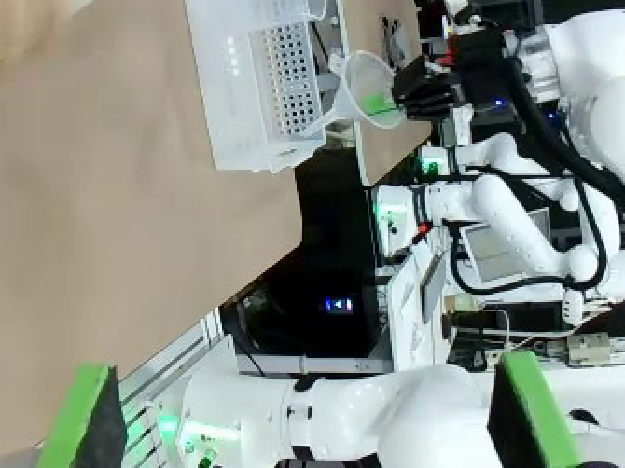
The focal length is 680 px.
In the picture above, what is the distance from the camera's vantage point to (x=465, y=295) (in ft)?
9.081

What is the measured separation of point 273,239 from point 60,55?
1.465 feet

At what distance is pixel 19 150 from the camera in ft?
1.560

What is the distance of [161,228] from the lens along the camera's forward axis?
0.658 metres

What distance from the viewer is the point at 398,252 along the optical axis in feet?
6.563

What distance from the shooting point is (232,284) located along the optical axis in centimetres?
79.2

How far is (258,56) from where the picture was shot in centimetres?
90.0

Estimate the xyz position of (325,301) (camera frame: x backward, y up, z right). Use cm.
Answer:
(-267.0, -26.7, 5.2)

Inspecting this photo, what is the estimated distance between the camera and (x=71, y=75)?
0.538 meters

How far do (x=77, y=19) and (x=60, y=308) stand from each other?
9.76 inches

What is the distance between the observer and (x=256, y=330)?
8.807ft

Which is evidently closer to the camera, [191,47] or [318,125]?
[191,47]

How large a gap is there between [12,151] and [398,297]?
1.614 metres

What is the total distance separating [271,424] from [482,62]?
0.521 m

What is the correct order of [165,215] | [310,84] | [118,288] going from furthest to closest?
[310,84] → [165,215] → [118,288]

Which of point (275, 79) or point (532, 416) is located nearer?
point (532, 416)

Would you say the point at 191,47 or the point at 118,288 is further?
the point at 191,47

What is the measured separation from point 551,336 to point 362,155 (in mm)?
3316

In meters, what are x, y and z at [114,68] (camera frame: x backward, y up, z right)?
(-0.594, 0.152, -0.183)

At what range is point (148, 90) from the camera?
2.123 feet

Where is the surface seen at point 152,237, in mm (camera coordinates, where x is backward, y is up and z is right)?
(-643, -5, -155)

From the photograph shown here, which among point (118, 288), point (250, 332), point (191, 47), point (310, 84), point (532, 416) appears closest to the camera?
point (532, 416)

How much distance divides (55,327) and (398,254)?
1.619m
